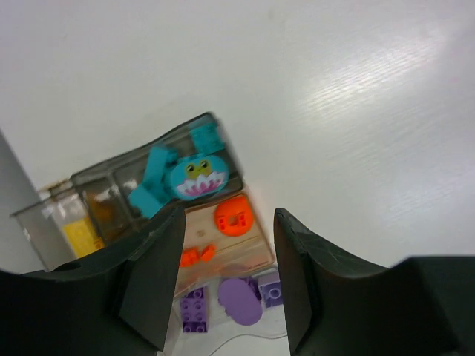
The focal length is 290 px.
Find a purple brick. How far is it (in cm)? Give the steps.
Position in the image: (269, 282)
Edge pixels: (267, 274), (273, 305)
Span in the image = √((273 - 267)² + (305 - 274)²) = 32 px
True span ≈ 3.7 cm
Distance from the camera = focal length · true span / span in the image = 290 · 3.7 / 32 = 33.5 cm
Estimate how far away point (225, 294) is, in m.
0.329
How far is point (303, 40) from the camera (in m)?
0.308
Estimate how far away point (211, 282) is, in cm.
36.9
